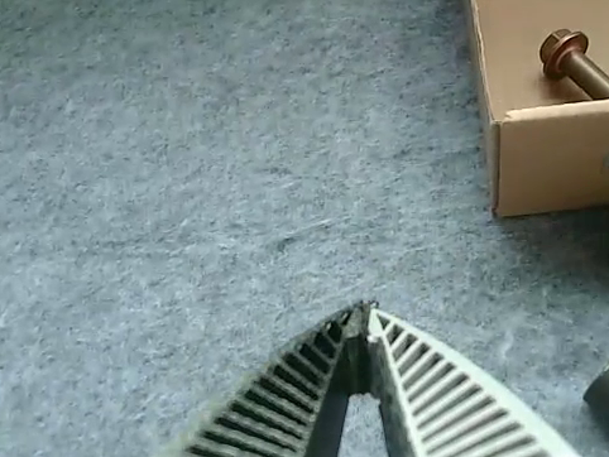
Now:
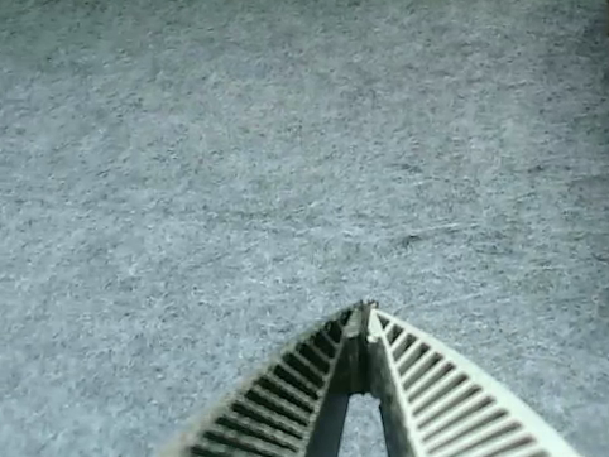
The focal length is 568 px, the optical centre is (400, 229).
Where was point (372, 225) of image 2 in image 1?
[246, 234]
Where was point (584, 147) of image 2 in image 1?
[444, 125]
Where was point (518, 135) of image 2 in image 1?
[381, 123]
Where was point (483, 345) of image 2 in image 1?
hidden
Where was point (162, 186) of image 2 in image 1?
[26, 227]
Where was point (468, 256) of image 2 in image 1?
[343, 250]
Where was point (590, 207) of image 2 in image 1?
[455, 183]
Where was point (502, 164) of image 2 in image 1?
[368, 154]
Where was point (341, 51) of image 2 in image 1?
[200, 61]
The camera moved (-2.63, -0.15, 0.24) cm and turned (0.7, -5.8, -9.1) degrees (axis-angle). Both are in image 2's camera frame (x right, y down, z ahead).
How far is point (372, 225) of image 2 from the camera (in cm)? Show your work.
In image 1: (246, 234)
Lens distortion: small
With the camera's turn undone = (246, 234) rotated by (-0.7, 5.8, 9.1) degrees = (307, 221)
Disparity in x = 307 − 372 = -65 px
Pixels from centre = 307 − 400 = -93 px
Depth = (focal length × move right − pixels from centre × move ahead) ÷ disparity = (568 × (-2.63) − (-93) × 0.24) ÷ (-65) = (-1493.84 − (-22.32)) ÷ (-65) = -1471.52 ÷ (-65) = 22.6 cm
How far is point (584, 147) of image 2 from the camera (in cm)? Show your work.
In image 1: (444, 125)
Lens distortion: small
With the camera's turn undone = (444, 125) rotated by (-0.7, 5.8, 9.1) degrees = (518, 144)
Disparity in x = 518 − 584 = -66 px
Pixels from centre = 518 − 400 = 118 px
Depth = (focal length × move right − pixels from centre × move ahead) ÷ disparity = (568 × (-2.63) − 118 × 0.24) ÷ (-66) = (-1493.84 − 28.32) ÷ (-66) = -1522.16 ÷ (-66) = 23.1 cm
